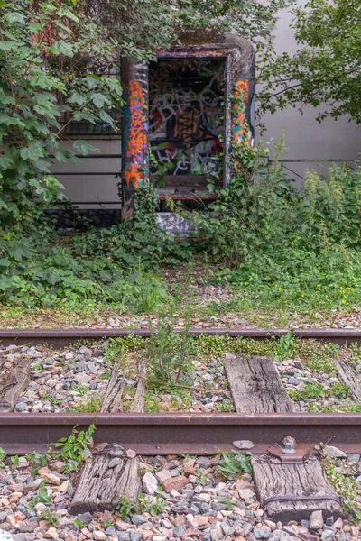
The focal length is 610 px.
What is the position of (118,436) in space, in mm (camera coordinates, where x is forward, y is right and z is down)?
(3830, -390, 1050)

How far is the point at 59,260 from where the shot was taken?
7.86m

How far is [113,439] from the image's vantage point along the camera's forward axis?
3.83 m

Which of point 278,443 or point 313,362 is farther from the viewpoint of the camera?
point 313,362

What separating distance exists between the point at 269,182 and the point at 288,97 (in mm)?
5731

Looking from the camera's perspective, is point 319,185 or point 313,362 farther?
point 319,185

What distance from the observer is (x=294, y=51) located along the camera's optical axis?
14969 mm

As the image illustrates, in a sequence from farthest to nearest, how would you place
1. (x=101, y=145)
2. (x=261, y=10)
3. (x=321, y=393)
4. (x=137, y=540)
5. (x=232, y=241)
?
(x=101, y=145)
(x=261, y=10)
(x=232, y=241)
(x=321, y=393)
(x=137, y=540)

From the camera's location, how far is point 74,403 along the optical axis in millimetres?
4355

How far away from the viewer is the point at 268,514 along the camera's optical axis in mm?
3107

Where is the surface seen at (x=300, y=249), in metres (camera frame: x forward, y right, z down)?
(8.63, 1.70, -0.30)

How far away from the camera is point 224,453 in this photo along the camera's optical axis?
3646mm

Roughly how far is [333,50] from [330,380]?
31.4ft

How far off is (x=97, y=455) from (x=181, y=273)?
5.20 metres

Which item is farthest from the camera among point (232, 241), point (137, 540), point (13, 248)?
point (232, 241)

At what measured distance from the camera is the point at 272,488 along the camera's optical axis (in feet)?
10.7

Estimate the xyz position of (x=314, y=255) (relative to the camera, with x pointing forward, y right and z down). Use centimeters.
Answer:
(810, 179, -20)

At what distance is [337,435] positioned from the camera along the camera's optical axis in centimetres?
384

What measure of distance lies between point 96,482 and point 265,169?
285 inches

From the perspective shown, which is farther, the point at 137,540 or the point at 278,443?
the point at 278,443

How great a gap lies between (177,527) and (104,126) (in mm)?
11243

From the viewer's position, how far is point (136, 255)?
8.95 m

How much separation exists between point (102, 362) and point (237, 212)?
4.38 metres
